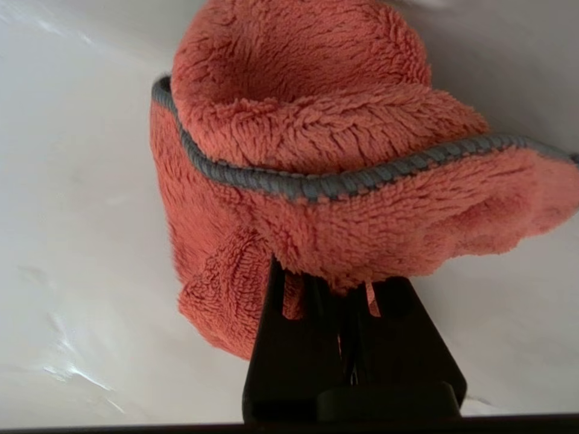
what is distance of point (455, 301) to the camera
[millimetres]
189 millimetres

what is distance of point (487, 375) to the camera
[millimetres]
191 millimetres

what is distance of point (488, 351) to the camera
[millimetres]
189 millimetres

